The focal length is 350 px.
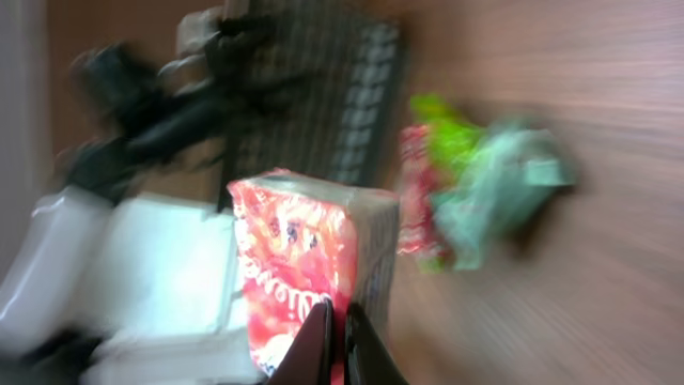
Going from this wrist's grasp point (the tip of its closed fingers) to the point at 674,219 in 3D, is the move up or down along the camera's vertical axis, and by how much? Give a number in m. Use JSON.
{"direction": "up", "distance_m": 0.020}

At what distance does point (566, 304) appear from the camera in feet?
0.773

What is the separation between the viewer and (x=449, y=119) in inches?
15.06

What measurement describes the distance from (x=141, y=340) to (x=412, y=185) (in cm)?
38.7

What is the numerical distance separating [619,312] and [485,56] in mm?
273

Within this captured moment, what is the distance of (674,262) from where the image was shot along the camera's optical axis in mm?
182

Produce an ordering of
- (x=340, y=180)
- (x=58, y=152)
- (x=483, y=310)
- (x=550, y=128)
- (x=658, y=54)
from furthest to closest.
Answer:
(x=58, y=152) > (x=340, y=180) > (x=483, y=310) > (x=550, y=128) > (x=658, y=54)

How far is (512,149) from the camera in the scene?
262 mm

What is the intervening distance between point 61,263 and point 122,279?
2.747 m

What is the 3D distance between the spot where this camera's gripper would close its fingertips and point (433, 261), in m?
0.317

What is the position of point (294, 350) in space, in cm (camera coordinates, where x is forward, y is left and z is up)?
(6.6, 0.8, -3.0)

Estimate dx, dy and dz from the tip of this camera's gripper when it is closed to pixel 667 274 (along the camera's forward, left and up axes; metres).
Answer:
(0.089, -0.176, -0.009)

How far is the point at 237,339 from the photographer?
442 mm

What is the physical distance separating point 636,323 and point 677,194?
0.246 ft

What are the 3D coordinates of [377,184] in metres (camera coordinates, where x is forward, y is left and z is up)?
(0.607, -0.068, 0.012)

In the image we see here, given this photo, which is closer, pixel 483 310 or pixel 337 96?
pixel 483 310

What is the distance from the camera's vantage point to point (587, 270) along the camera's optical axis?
0.740 feet

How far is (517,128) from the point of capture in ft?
0.905

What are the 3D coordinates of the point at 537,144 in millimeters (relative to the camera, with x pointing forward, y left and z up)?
(262, -151, 35)

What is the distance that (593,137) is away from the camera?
0.237 meters

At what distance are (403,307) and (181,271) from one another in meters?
2.720

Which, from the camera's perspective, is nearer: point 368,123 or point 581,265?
point 581,265

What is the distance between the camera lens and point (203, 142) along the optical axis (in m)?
0.387

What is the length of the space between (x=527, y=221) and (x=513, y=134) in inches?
2.84

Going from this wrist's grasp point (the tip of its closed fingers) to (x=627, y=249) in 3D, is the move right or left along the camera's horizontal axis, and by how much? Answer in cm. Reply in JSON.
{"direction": "right", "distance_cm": 17.2}

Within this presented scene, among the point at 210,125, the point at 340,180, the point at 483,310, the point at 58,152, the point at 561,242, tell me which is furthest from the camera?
the point at 58,152

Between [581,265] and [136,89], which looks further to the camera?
[136,89]
